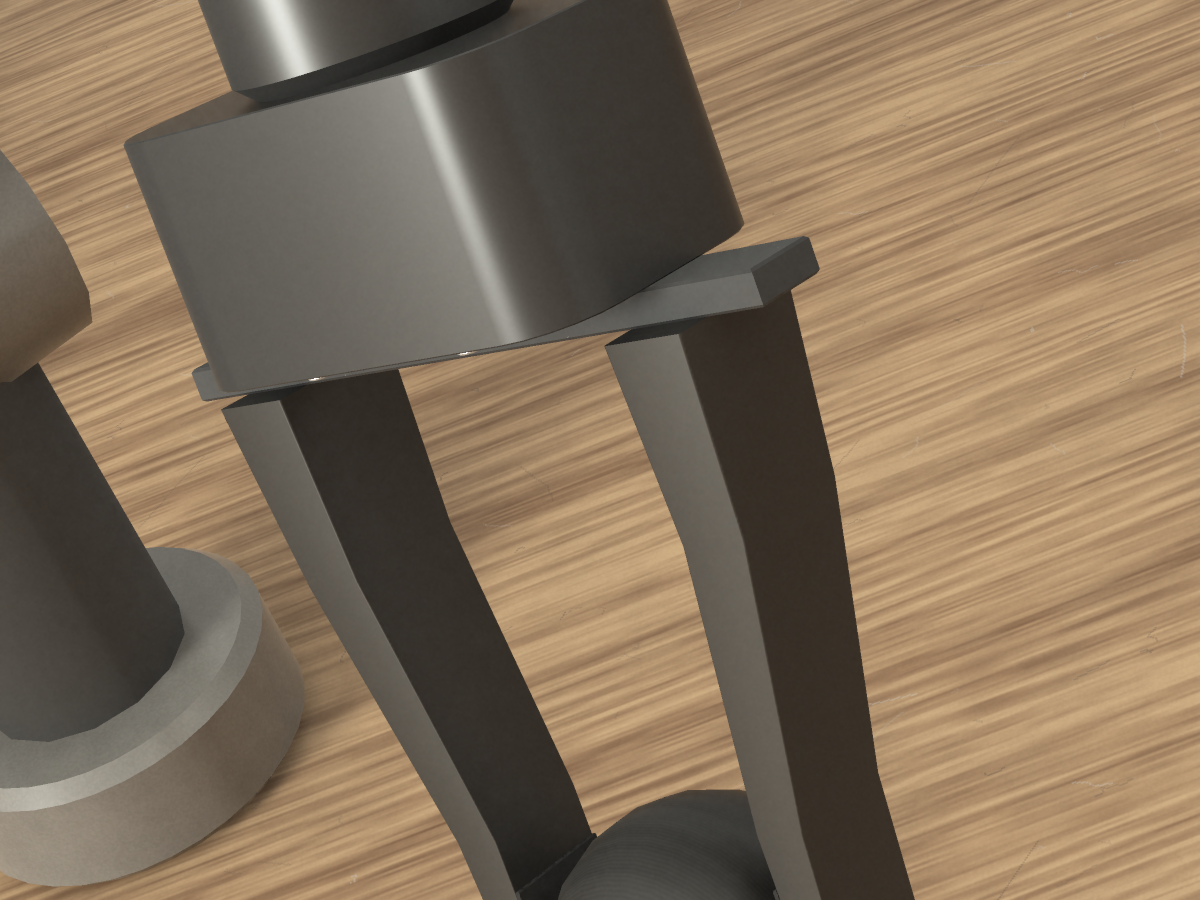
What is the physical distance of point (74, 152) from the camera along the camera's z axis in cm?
110.1

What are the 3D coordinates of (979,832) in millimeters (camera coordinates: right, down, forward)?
(83, 84, 697)

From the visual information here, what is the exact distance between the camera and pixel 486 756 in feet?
1.77

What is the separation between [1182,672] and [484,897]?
226 mm

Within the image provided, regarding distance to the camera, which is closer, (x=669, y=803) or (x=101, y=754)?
(x=669, y=803)

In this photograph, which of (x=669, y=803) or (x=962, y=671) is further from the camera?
(x=962, y=671)

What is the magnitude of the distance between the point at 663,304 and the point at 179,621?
352 millimetres

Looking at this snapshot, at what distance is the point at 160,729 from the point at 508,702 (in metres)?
0.24

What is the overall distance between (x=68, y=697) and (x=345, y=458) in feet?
0.86

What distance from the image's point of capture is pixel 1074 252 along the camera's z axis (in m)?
0.85

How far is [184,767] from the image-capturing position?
772 mm

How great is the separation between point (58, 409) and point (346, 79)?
301 millimetres

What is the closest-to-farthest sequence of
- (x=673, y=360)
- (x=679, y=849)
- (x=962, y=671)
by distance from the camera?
(x=673, y=360)
(x=679, y=849)
(x=962, y=671)

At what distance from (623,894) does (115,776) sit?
281 mm

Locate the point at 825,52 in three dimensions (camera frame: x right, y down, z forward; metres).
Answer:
(0.069, -0.122, 0.975)

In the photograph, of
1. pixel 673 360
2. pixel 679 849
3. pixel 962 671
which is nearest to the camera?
pixel 673 360

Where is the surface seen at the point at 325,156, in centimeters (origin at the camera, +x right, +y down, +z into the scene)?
(-4.1, -4.4, 47.4)

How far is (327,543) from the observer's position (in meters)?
0.53

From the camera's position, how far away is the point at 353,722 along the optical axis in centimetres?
80.3

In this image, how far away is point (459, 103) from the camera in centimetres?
45.6

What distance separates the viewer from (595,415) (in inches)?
34.24

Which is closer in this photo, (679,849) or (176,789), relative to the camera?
(679,849)

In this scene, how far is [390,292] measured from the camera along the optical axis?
477mm
